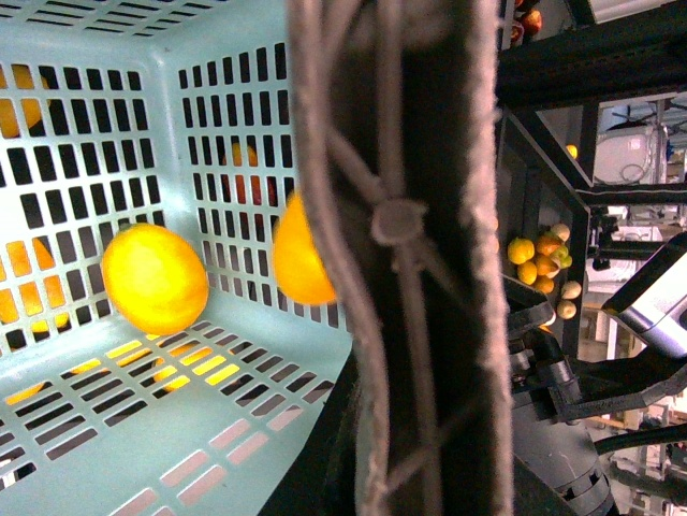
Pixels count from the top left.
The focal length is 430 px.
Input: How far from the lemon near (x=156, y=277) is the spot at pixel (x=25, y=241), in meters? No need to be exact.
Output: 0.08m
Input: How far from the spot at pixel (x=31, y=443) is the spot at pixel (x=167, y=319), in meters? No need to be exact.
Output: 0.10m
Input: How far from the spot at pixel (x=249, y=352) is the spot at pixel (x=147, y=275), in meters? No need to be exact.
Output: 0.09m
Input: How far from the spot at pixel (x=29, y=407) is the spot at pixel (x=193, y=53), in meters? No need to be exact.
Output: 0.25m
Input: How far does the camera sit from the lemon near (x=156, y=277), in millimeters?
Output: 290mm
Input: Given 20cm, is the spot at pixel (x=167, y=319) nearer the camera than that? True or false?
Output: false
